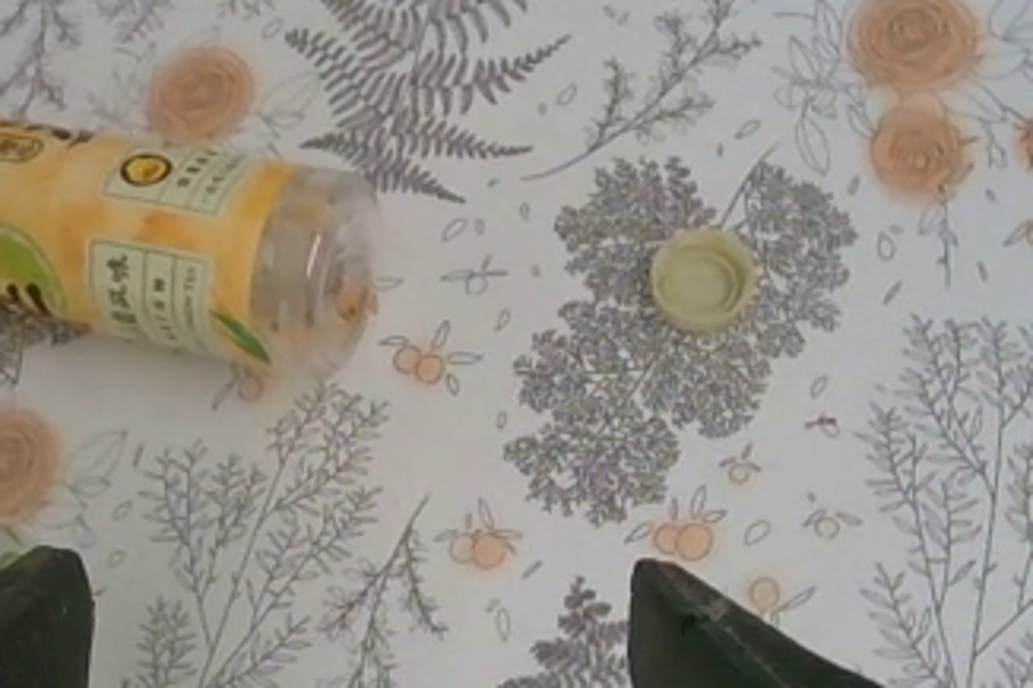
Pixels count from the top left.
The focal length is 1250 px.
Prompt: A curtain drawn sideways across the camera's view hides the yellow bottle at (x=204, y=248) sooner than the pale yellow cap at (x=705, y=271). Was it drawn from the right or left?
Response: left

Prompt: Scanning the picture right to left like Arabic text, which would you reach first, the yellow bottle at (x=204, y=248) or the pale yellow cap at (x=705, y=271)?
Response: the pale yellow cap

